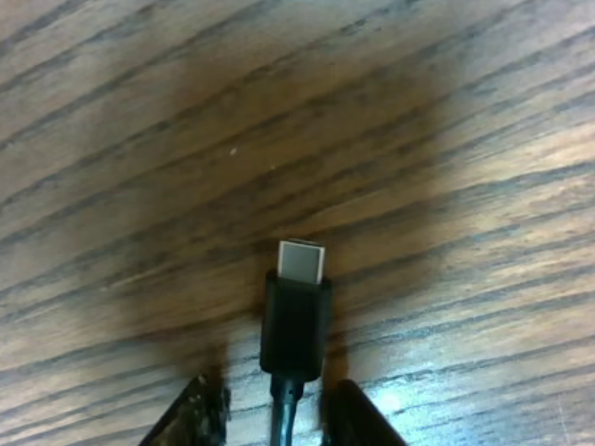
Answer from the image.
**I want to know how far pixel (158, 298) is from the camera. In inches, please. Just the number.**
3.6

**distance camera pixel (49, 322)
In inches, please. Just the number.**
3.7

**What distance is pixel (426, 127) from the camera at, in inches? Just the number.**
3.2

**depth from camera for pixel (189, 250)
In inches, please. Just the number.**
3.5

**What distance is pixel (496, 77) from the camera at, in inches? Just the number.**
3.1

